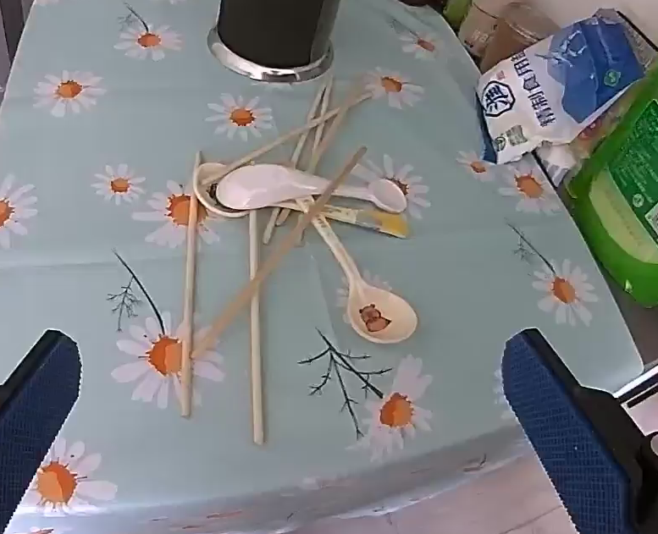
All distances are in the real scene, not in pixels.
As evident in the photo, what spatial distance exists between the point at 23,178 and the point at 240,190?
0.521ft

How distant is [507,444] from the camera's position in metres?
0.34

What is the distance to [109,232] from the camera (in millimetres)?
318

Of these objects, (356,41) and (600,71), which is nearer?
(600,71)

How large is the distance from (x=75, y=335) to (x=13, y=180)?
13.2 centimetres

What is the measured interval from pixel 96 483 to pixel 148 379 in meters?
0.07

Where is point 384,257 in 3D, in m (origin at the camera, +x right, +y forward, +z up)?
(0.038, 0.360, 0.006)

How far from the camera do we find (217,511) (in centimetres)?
26.4

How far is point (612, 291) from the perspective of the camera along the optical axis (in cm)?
39.5

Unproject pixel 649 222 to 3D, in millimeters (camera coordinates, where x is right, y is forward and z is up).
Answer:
(258, 364, 26)

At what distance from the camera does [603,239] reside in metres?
0.41

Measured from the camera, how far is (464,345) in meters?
0.34

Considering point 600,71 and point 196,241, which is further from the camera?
point 600,71

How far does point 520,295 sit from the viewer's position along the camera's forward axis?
369 millimetres

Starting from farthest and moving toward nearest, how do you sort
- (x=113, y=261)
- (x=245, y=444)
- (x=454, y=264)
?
(x=454, y=264) > (x=113, y=261) > (x=245, y=444)

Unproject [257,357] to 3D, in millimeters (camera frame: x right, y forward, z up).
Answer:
(-41, 298, -53)

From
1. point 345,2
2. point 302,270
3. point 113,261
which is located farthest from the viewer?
point 345,2

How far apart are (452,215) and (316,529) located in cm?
91.3

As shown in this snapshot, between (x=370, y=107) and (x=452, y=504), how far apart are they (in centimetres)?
104.1

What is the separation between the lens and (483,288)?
14.39 inches

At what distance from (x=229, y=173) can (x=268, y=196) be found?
0.107 feet

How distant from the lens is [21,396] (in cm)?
8.2

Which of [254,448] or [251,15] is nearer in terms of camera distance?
[254,448]
